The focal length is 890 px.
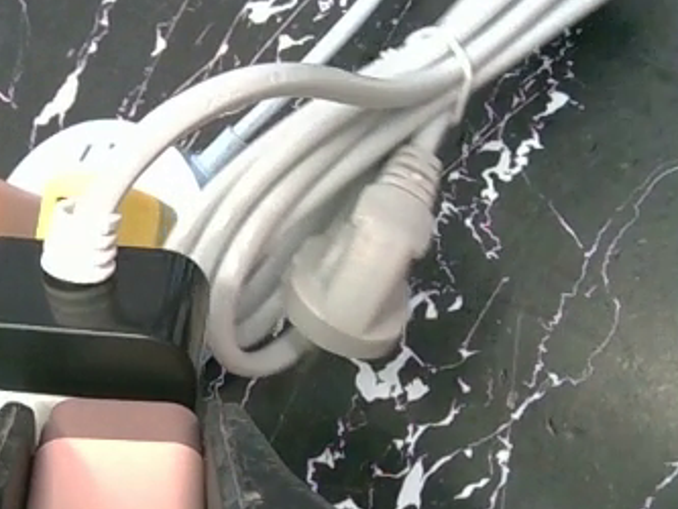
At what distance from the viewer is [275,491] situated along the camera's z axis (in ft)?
0.332

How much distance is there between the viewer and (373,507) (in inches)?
11.59

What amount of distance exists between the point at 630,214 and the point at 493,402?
0.070 metres

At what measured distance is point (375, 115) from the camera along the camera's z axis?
0.805 ft

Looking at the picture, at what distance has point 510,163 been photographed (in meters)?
0.304

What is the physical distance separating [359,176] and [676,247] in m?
0.099

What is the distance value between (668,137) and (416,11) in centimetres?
9.6

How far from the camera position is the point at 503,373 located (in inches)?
11.42

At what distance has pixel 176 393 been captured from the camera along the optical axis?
151 mm

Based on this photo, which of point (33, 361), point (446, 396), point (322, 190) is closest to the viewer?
point (33, 361)

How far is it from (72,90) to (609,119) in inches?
8.56

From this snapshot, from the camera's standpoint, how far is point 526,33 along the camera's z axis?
0.874 ft

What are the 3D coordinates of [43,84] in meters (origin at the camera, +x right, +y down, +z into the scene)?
(-0.133, -0.077, 0.387)

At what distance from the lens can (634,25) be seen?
30.1 centimetres

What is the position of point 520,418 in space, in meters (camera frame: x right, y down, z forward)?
(0.054, 0.051, 0.285)

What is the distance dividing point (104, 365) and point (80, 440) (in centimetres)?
2.2

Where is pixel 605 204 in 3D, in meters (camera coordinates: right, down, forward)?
(0.079, -0.014, 0.291)

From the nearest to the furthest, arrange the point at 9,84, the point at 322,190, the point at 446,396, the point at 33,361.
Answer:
the point at 33,361
the point at 322,190
the point at 446,396
the point at 9,84

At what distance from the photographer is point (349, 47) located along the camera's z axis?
1.097 feet

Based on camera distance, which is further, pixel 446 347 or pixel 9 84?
pixel 9 84

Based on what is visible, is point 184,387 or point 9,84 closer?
point 184,387

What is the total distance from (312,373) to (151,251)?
0.479 ft
